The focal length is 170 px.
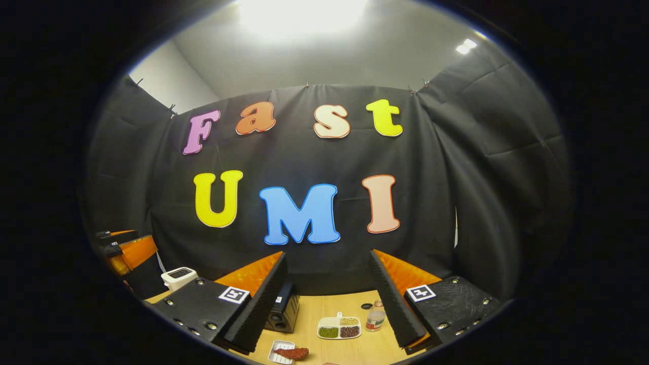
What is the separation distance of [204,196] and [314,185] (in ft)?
1.89

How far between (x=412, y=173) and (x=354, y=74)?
185.0cm

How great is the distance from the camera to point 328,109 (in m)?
0.79

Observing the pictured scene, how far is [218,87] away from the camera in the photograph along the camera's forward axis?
1652 millimetres

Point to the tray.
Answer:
[276, 346]

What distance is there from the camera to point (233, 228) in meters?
0.65

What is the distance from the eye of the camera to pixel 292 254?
649 mm

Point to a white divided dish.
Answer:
[339, 327]

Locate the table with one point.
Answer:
(355, 350)

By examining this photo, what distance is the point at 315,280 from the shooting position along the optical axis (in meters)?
0.63

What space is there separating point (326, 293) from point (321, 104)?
110.9cm

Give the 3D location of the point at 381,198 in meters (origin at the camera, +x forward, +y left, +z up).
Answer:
(0.711, -0.254, -0.069)

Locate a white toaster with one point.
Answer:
(178, 277)

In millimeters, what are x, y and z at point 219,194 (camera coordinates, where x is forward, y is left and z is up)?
(672, 517, -49)

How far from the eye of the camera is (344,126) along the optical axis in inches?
30.14

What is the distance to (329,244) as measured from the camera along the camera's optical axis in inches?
26.18

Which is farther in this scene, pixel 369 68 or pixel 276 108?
pixel 369 68

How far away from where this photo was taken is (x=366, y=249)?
667 mm

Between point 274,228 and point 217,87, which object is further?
point 217,87

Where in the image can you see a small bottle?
(375, 315)

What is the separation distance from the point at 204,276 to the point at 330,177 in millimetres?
949

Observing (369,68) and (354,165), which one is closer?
(354,165)
